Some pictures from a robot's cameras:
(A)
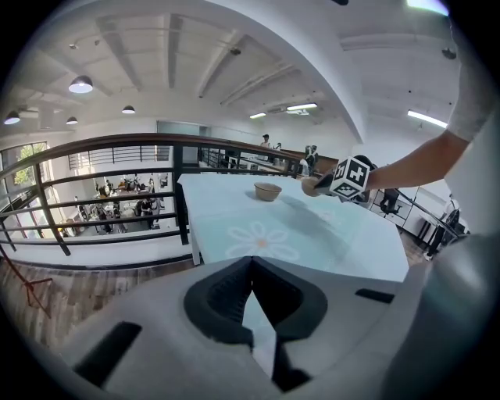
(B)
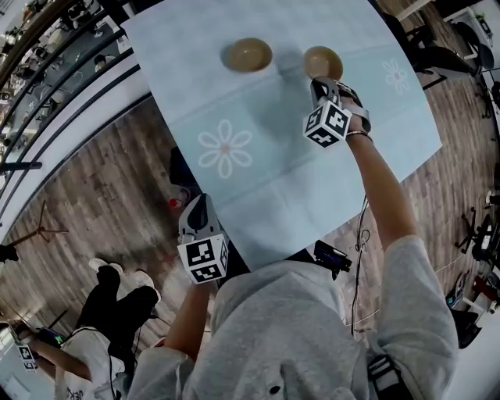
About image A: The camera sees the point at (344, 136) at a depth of 3.28 metres.
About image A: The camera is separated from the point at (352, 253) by 0.23 metres.
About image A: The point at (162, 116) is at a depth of 4.10 metres.
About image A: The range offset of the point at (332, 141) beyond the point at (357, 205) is 2.99 metres.
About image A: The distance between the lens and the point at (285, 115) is 5.04 metres.
